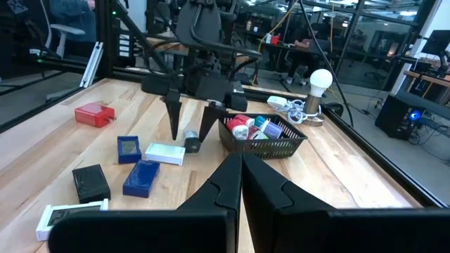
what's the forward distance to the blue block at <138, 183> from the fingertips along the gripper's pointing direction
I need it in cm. 16.4 centimetres
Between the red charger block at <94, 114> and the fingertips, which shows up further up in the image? the red charger block at <94, 114>
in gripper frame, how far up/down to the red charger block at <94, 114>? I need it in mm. 76 millimetres down
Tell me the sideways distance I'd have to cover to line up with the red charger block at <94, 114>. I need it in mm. 261 millimetres to the left
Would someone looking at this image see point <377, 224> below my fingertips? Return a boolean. true
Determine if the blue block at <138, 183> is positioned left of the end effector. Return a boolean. true
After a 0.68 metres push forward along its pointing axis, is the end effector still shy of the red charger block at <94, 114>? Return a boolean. false
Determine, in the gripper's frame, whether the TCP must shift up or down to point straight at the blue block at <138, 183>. down
